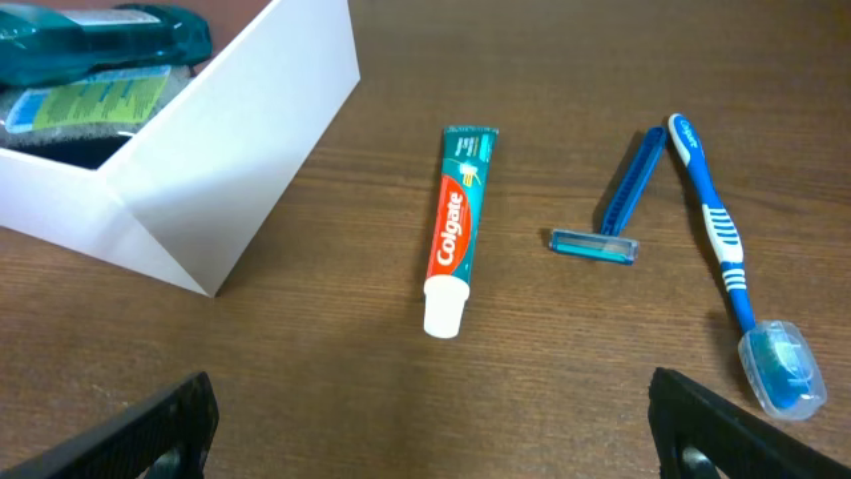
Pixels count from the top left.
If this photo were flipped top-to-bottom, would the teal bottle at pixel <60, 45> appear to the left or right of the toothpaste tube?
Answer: left
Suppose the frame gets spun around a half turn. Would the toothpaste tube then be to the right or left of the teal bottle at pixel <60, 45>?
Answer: left
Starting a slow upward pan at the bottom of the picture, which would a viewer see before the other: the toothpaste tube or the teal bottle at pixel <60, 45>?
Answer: the toothpaste tube
